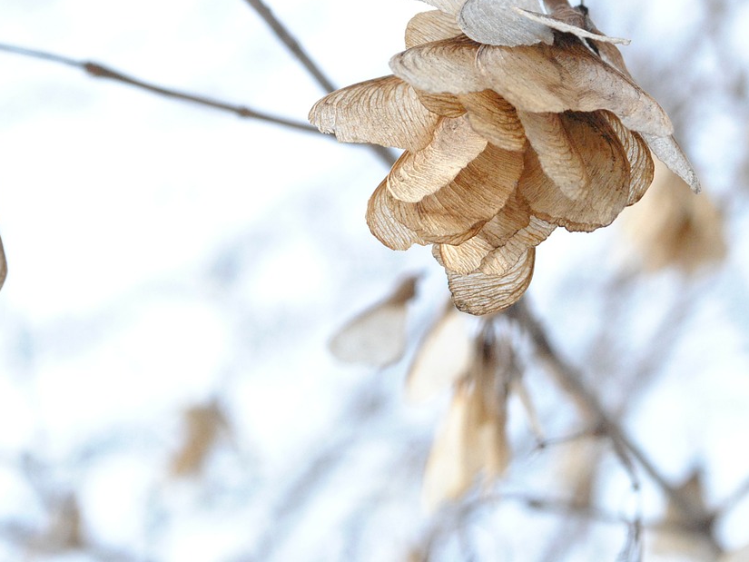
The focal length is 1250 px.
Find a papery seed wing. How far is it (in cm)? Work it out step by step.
Pixel: (569, 84)
Edge pixels: (476, 57), (672, 122)
Span in pixels = √((672 − 476)² + (122 − 57)²) = 206 px
Physical span ≈ 2.1 cm
Depth = focal length × physical span / span in pixels = 1250 × 2.1 / 206 = 12.7 cm
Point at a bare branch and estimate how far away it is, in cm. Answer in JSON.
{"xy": [167, 93], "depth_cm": 17.3}
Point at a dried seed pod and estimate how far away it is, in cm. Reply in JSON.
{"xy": [498, 118], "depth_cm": 13.4}
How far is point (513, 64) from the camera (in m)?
0.129
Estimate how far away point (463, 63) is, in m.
0.131
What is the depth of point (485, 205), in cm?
13.7
